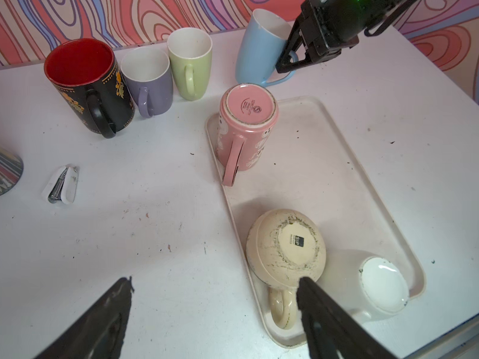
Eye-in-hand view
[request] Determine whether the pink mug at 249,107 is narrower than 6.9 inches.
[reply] yep
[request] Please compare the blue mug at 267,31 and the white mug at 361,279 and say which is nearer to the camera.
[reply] I'd say the white mug.
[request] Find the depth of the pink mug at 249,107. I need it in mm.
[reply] The camera is 291 millimetres from the pink mug at 249,107.
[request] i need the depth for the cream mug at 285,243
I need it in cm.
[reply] It's 24.0 centimetres away.
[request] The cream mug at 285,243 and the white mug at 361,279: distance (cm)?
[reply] That's roughly 8.2 centimetres.
